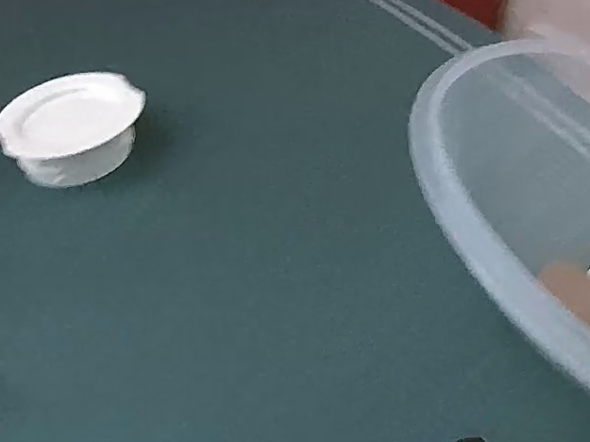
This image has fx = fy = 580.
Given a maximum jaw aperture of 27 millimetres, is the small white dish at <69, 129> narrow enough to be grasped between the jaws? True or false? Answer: False
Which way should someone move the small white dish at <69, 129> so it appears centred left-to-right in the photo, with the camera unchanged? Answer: Right
